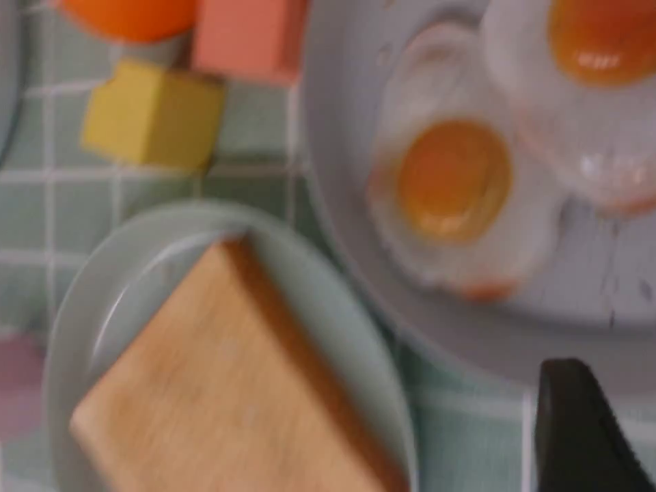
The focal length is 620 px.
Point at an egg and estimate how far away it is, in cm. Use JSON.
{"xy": [464, 199], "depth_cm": 20.4}
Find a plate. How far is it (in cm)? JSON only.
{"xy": [139, 264], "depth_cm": 27.3}
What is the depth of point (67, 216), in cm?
31.5
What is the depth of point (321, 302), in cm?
23.6
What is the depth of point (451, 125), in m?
0.21
